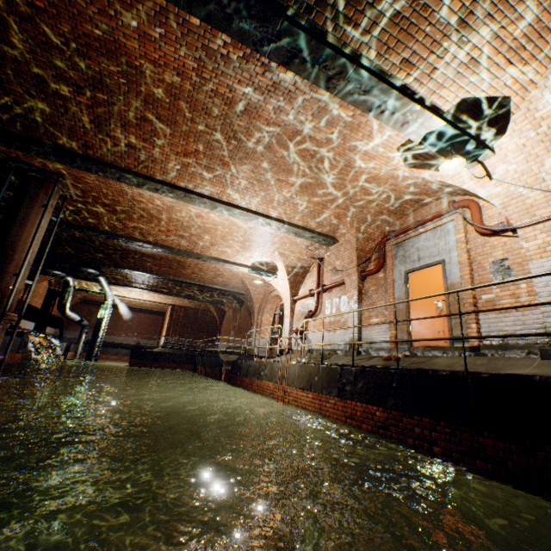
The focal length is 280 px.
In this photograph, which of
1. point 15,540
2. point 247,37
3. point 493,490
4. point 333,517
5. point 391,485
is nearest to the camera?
point 493,490

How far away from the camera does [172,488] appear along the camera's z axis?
10820mm

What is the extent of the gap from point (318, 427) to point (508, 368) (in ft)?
13.8

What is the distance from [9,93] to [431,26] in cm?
790

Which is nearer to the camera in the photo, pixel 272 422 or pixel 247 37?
pixel 247 37

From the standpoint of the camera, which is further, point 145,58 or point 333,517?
point 333,517

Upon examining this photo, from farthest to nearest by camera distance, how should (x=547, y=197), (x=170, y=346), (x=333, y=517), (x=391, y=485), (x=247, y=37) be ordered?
(x=170, y=346) > (x=333, y=517) > (x=547, y=197) > (x=391, y=485) > (x=247, y=37)

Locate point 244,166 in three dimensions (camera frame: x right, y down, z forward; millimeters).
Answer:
(-823, -2852, 7215)

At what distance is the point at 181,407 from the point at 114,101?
22052 millimetres

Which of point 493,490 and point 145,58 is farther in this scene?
point 145,58

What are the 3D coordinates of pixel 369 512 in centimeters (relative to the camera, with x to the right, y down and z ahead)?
(172, 433, 504)

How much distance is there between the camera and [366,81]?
4.39 meters

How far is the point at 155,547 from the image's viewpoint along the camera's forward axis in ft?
25.0

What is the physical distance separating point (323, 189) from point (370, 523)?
24.7ft

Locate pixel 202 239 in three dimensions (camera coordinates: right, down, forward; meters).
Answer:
(-3.12, -1.53, 11.80)

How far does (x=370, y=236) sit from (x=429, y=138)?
430cm

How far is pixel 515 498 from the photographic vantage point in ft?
10.8

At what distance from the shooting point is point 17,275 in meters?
7.43

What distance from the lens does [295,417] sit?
789cm

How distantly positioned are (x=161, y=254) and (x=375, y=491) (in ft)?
42.7

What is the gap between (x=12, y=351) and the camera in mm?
12680

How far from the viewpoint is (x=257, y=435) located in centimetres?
982

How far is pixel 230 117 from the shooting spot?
5.84 metres
